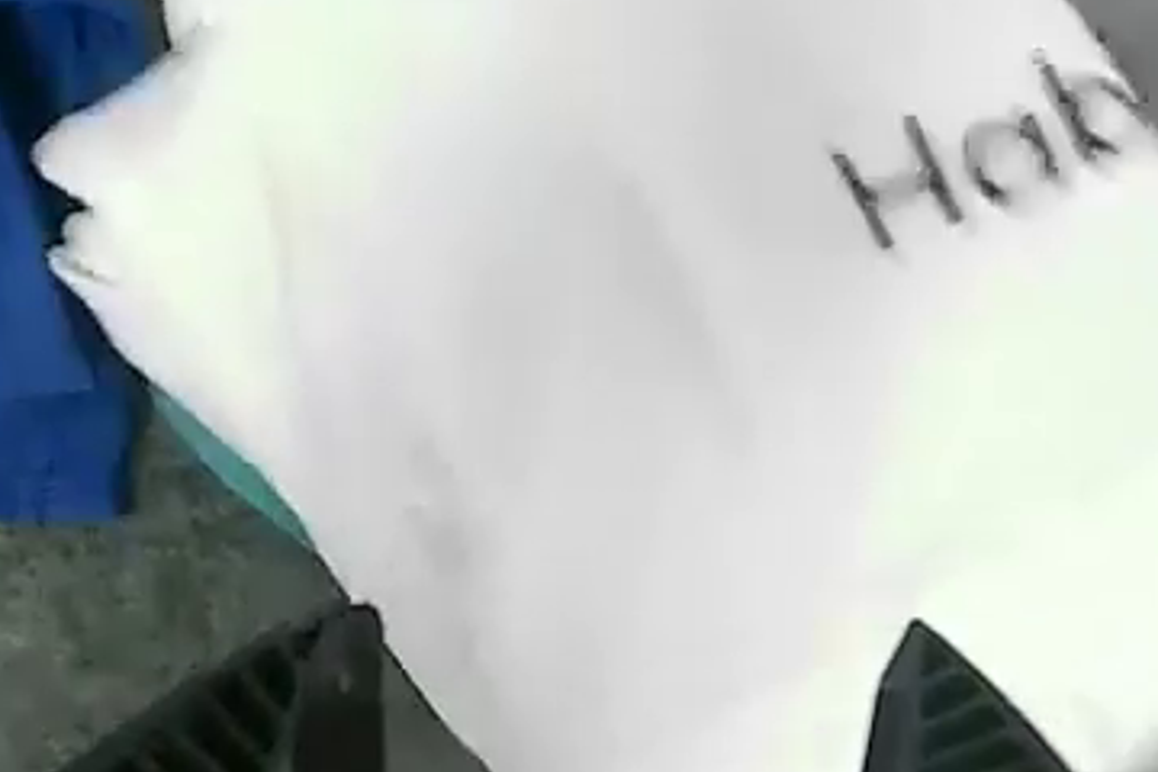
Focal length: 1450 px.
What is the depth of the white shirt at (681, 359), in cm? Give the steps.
Physical size: about 14.7 cm
Edge pixels: (342, 585), (1117, 71)
Apparent size = sqrt((1117 - 342)^2 + (585 - 71)^2) = 930 px
Distance from the camera = focal length * physical size / apparent size = 1450 * 14.7 / 930 = 22.9 cm
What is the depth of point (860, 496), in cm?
22.1
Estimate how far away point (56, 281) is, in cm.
23.9
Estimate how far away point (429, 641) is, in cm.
20.6
